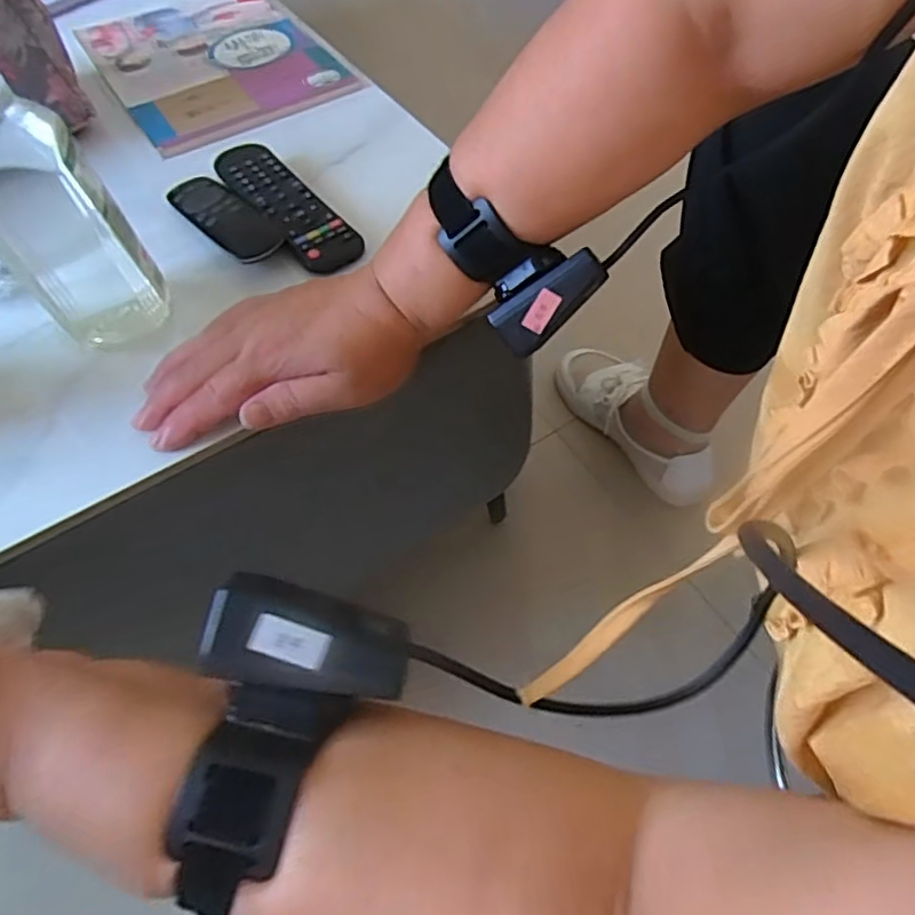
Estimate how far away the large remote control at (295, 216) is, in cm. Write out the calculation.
Edges: (229, 149), (348, 267)
True size across the view ≈ 12.3 cm
Size in pixels = √((348 − 229)² + (267 − 149)²) = 168 px
Focal length ≈ 690 px
Distance = focal length × true size ÷ size in pixels = 690 × 12.3 ÷ 168 = 50.5 cm
